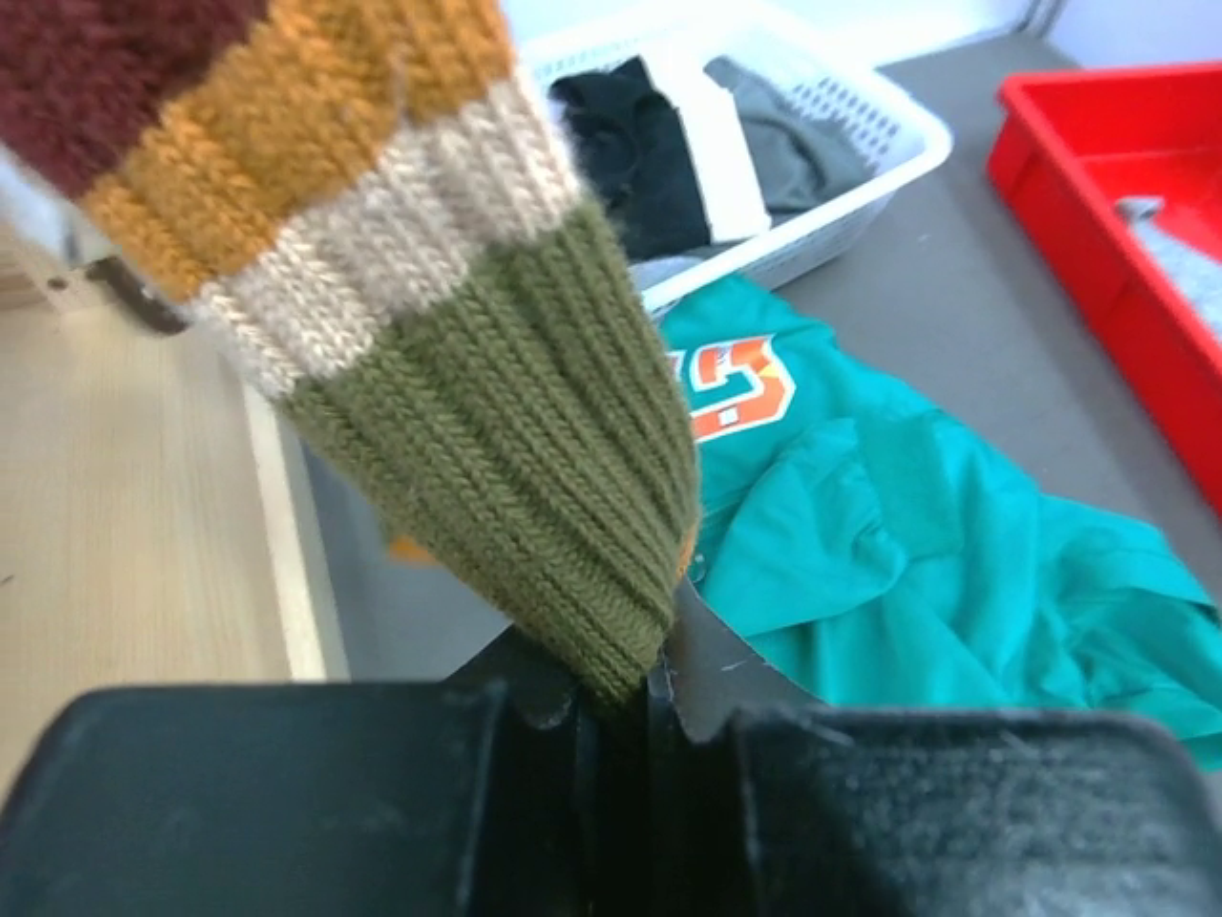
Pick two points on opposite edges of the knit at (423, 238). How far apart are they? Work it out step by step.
True size ≈ 3.2 cm
Opposite edges: (266, 396), (546, 116)
Size in the image = √((546 - 266)² + (396 - 116)²) = 396 px
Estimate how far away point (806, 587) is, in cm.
35.5
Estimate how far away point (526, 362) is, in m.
0.06
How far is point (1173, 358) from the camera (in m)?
0.47
